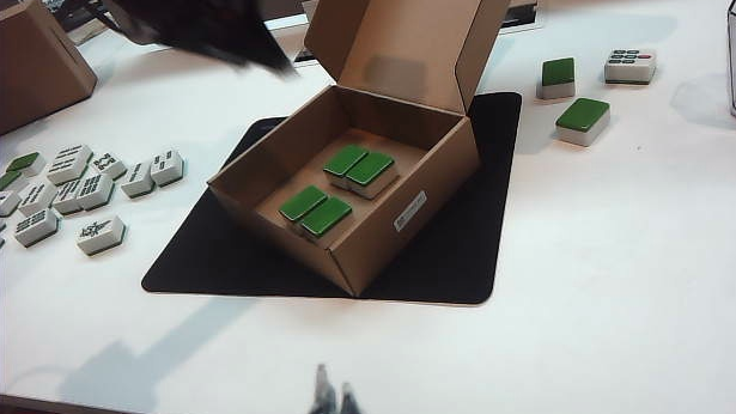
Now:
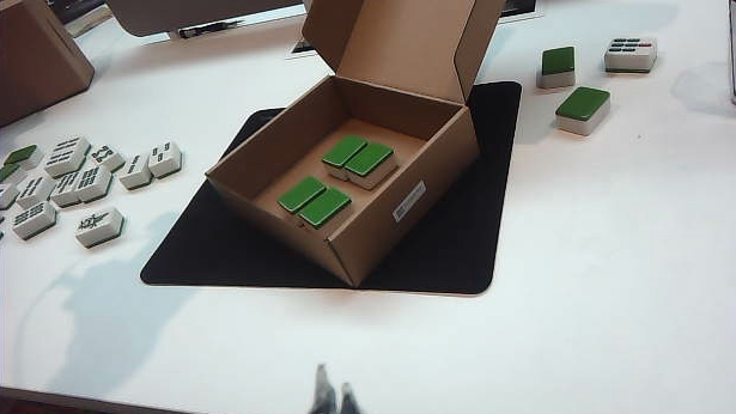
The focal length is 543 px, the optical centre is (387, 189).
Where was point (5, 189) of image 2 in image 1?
[7, 196]
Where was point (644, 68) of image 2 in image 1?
[643, 80]
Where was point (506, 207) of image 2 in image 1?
[507, 217]
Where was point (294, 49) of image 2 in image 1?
[296, 59]
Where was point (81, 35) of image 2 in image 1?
[84, 43]
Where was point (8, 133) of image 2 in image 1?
[10, 140]
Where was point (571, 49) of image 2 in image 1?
[571, 60]
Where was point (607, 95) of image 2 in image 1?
[607, 106]
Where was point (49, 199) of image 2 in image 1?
[51, 206]
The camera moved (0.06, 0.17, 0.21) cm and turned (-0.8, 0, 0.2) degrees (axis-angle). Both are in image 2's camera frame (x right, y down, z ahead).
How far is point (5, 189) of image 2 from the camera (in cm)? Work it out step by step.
In image 1: (7, 196)
Lens distortion: small
Without the rotation = (7, 196) rotated by (0.8, 0, -0.2) degrees = (7, 190)
Shift in x = 7 − 5 = 2 px, too small to triangulate
Depth ≈ 76.5 cm
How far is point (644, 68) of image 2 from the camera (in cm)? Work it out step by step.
In image 1: (643, 80)
Lens distortion: small
Without the rotation = (643, 80) rotated by (0.8, 0, -0.2) degrees = (643, 71)
Shift in y = 71 − 68 = 3 px, too small to triangulate
Depth ≈ 55.2 cm
